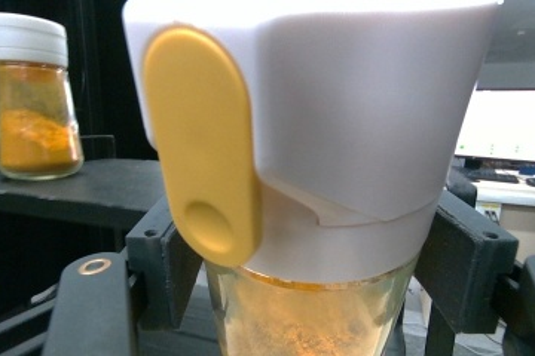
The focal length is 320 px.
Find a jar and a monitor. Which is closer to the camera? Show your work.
Jar: pixel (308, 156), depth: about 5.1 cm
Monitor: pixel (513, 111), depth: about 154.9 cm
Comparison: 5.1 < 154.9
Answer: jar
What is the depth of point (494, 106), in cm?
158.4
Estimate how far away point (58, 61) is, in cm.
27.6
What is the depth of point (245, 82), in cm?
4.5
